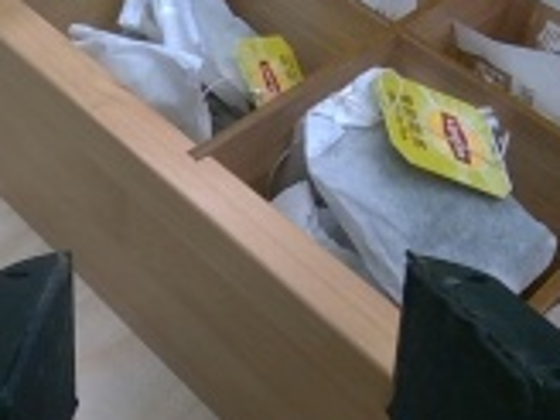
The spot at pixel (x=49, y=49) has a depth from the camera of 7 inches.
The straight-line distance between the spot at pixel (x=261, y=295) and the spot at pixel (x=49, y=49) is 3 inches.
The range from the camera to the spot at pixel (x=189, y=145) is 6 inches.
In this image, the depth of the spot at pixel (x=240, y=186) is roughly 6 inches.
